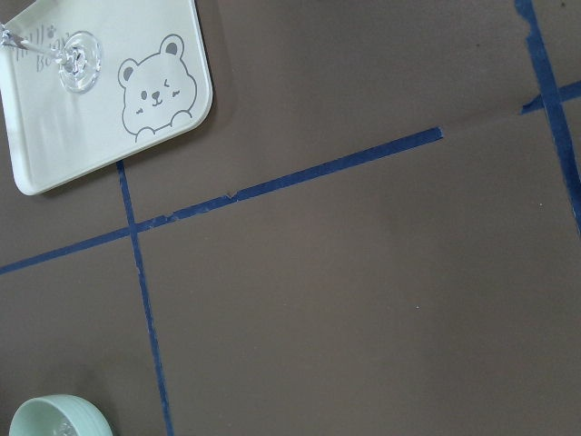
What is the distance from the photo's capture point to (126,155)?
44.2cm

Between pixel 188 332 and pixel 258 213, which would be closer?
pixel 258 213

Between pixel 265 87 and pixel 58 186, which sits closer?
pixel 265 87

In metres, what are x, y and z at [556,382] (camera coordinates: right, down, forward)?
(0.178, 0.112, 0.280)

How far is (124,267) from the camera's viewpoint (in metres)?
0.458

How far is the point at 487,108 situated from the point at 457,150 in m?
0.034

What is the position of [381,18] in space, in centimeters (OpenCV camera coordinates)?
(7.1, -15.6, 33.0)

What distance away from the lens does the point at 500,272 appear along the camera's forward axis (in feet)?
0.968

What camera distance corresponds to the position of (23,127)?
20.88 inches

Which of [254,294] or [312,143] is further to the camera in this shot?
[254,294]

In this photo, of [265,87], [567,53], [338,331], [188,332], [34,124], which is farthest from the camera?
[34,124]

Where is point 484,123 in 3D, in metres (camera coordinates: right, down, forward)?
(0.137, -0.066, 0.298)

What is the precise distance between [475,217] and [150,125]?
32.2cm

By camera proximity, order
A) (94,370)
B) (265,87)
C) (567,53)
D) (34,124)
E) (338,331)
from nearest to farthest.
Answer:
(567,53)
(338,331)
(265,87)
(94,370)
(34,124)

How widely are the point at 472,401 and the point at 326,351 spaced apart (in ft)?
0.379

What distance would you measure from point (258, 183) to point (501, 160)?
19.8cm

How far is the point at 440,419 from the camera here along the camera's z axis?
31.4 centimetres

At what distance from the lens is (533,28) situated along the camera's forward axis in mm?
284

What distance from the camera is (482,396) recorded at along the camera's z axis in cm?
30.1

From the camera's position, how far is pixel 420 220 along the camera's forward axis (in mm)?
319

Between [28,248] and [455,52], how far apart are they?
20.97 inches

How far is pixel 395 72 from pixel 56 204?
16.50 inches

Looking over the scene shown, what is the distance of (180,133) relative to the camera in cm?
40.8
